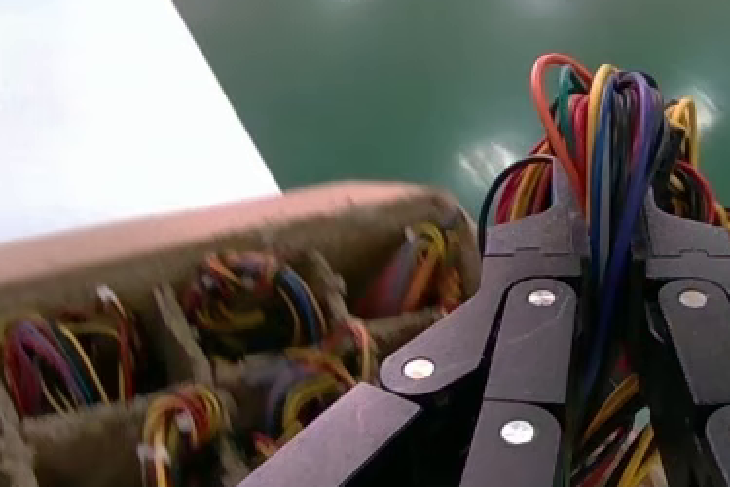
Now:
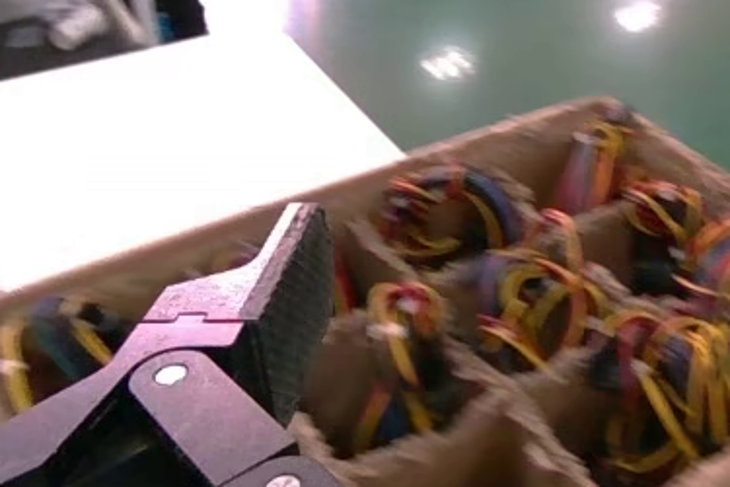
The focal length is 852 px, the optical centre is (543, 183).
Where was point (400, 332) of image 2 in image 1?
[166, 457]
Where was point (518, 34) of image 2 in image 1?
out of view
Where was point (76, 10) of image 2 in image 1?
out of view
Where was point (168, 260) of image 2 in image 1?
out of view
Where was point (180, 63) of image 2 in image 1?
out of view
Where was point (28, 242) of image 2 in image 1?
out of view
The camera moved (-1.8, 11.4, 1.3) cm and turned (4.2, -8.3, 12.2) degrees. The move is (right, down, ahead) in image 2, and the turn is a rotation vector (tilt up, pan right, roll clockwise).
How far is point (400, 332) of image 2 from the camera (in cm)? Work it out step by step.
In image 1: (166, 457)
Lens distortion: small
Without the rotation = (166, 457) rotated by (-4.2, 8.3, -12.2) degrees = (366, 573)
Parallax in y = 573 - 332 = 241 px
Pixels from centre = 573 - 183 = 390 px
Depth = (focal length * move down - pixels from centre * move ahead) / parallax = (852 * 11.4 - 390 * 1.3) / 241 = (9712.8 - 507) / 241 = 9205.8 / 241 = 38.2 cm
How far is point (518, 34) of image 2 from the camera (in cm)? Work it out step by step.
In image 1: out of view, so can't triangulate
Depth ~ 272.1 cm
